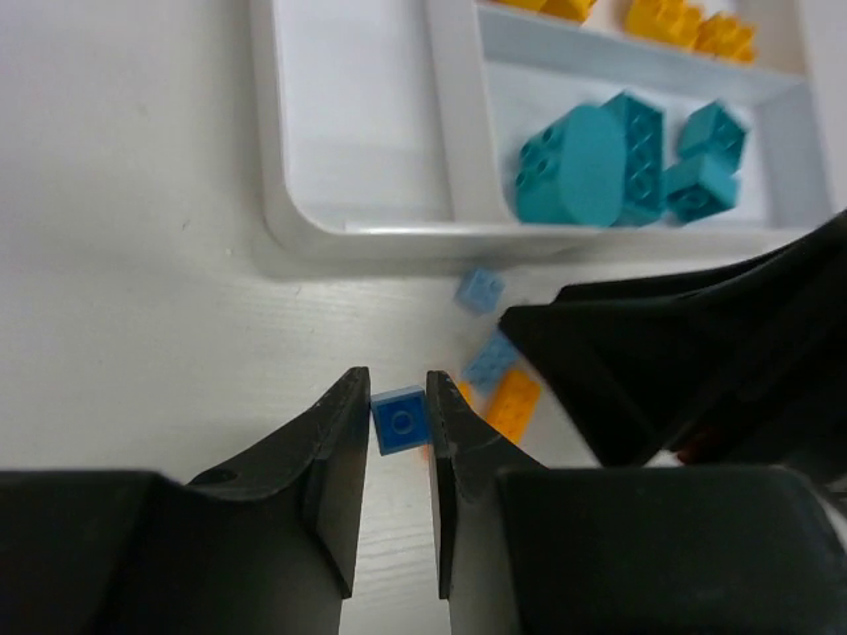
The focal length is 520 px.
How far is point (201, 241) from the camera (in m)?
0.194
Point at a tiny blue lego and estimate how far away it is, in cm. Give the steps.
Location: (401, 422)
Endpoints: (395, 391), (407, 449)
Size in the image = sqrt((407 - 395)**2 + (449 - 391)**2) = 59 px
True size ~ 1.7 cm
Distance = focal length * true size / size in the image = 520 * 1.7 / 59 = 15.0 cm
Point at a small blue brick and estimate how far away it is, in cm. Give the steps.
Location: (498, 356)
Endpoints: (479, 353), (503, 373)
Size in the image = sqrt((503 - 479)**2 + (373 - 353)**2) = 31 px
True size ~ 1.5 cm
Distance = focal length * true size / size in the image = 520 * 1.5 / 31 = 25.2 cm
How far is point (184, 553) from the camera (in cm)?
4.5
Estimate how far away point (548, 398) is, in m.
0.257
